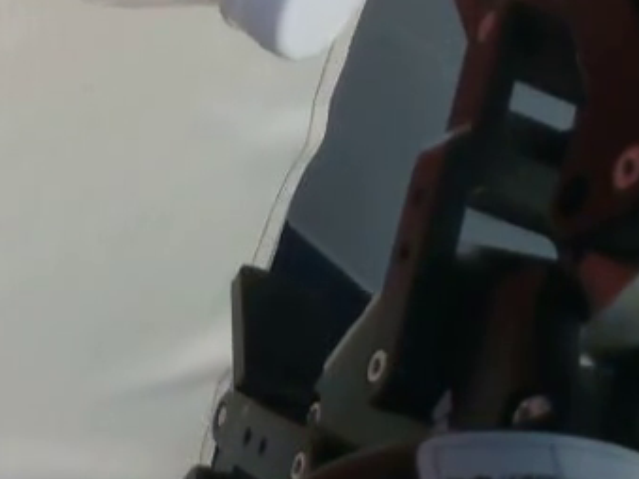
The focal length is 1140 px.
[request] what is the distance from camera to the point at 212,381 minus the distance to the point at 185,208
[reply] 205 mm.
[request] how far away is the point at 357,189 from the camera in this shot
[reply] 1743 mm.
[request] Which is closer to where the photo was taken from, the point at 344,178 or the point at 83,338?
[reply] The point at 83,338.
[request] Using depth, how far is the point at 83,338 from the point at 127,261?
[reply] 65 mm.
[request] Checking: how far is the point at 357,189 from the point at 212,381?
[reply] 824 mm.
[request] Give the depth of the point at 127,261 relative to the camera.
[reply] 736 mm.
